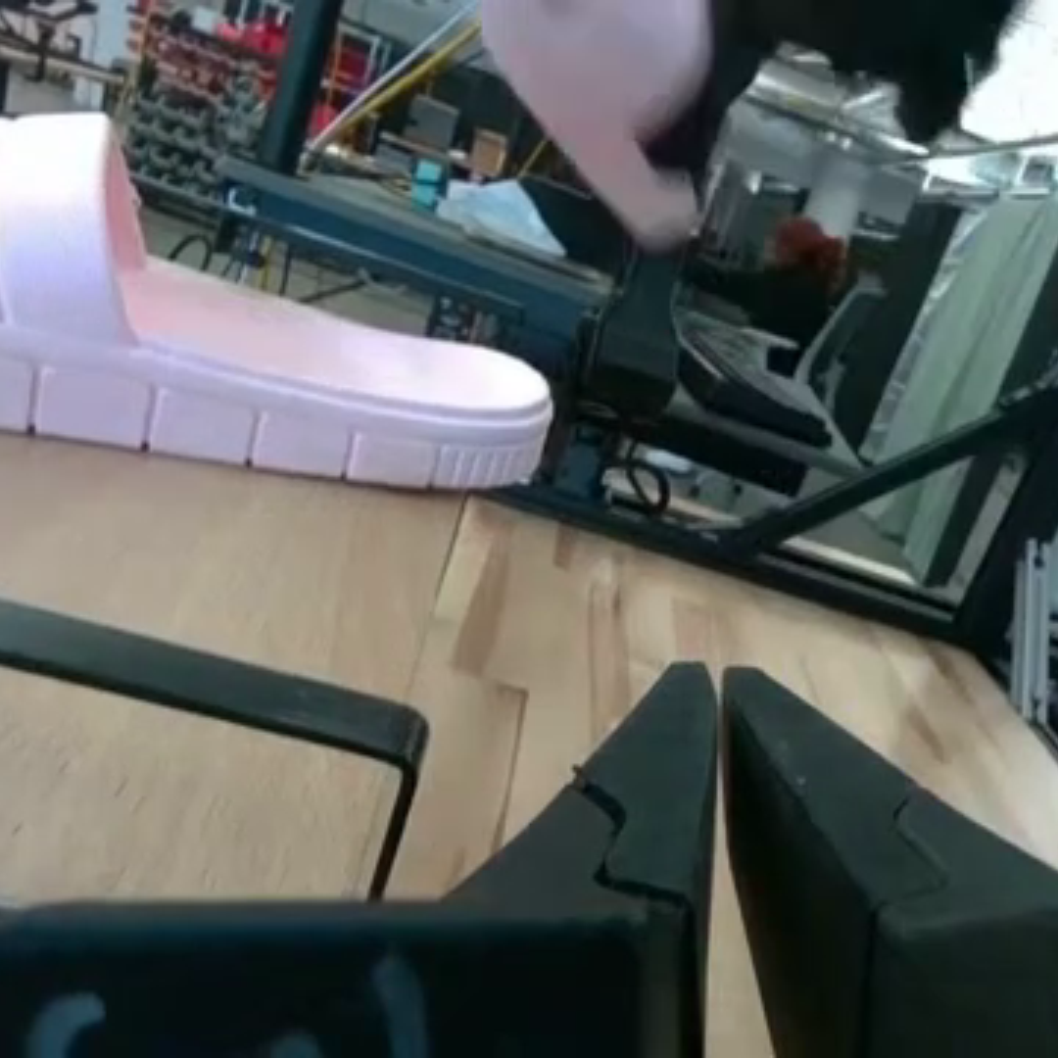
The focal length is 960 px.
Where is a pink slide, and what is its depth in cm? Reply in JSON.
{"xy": [601, 60], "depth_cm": 38.4}
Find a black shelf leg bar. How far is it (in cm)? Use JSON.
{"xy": [980, 439], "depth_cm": 76.4}
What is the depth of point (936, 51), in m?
0.42
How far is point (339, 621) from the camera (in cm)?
48.8
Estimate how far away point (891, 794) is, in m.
0.07
